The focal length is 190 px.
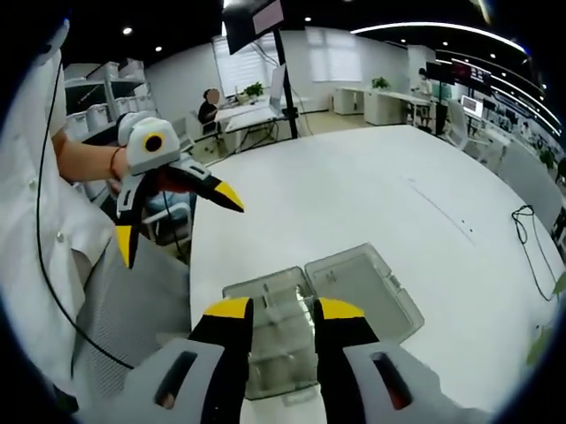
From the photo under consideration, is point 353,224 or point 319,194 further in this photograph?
point 319,194

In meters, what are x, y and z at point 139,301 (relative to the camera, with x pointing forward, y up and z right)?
(0.194, -0.127, -0.214)

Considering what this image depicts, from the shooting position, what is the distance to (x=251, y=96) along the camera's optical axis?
2.654m

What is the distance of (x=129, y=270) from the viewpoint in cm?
20.7

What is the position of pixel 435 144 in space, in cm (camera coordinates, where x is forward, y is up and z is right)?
(63.6, 35.1, 73.9)

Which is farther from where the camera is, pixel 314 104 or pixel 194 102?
pixel 314 104

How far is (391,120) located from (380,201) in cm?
393.6

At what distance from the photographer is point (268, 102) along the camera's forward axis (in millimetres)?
2232

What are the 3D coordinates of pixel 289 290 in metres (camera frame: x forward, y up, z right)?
(0.270, -0.113, 0.009)

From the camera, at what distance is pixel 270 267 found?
0.308 meters

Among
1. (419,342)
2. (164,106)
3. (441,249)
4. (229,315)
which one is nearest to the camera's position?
(229,315)

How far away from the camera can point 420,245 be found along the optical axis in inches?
11.11

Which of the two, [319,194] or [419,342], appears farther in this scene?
[319,194]

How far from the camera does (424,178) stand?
17.11 inches

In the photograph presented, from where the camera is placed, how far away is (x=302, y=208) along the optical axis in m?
0.411

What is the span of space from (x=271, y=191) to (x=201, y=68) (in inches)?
192.66

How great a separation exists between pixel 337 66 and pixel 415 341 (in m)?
5.648

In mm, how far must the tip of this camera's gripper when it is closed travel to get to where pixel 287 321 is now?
136

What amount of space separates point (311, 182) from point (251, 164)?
25.1cm

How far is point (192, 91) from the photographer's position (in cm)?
346.5

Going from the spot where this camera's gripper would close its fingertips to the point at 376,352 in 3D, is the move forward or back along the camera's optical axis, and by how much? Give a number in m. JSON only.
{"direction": "back", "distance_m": 0.074}

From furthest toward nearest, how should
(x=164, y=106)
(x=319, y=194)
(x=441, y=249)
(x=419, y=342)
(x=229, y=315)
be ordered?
(x=164, y=106)
(x=319, y=194)
(x=441, y=249)
(x=419, y=342)
(x=229, y=315)

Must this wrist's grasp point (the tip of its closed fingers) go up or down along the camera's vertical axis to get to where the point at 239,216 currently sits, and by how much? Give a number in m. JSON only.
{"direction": "up", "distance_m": 0.061}

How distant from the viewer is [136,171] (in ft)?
0.595

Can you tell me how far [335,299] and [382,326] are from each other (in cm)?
7.6

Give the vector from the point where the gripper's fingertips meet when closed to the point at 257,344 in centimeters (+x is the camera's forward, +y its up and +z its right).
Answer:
(8.5, -11.2, -3.9)

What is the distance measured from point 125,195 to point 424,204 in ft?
1.842
